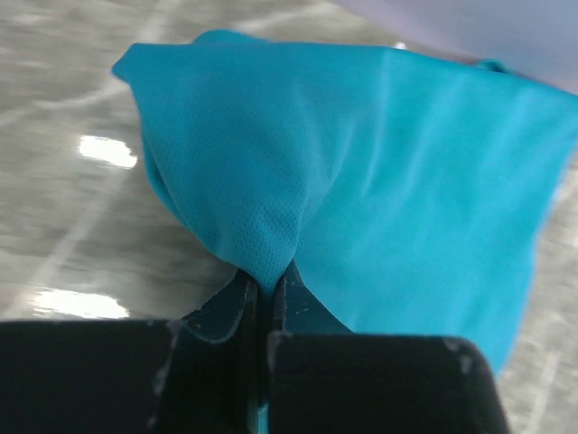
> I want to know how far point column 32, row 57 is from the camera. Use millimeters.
about 146 mm
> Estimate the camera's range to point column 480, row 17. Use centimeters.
about 18.0 cm
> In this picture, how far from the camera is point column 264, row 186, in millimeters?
about 126 mm
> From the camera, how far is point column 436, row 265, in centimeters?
about 22.6 cm
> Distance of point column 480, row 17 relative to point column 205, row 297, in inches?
about 8.1 in
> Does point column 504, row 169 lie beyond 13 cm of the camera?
yes
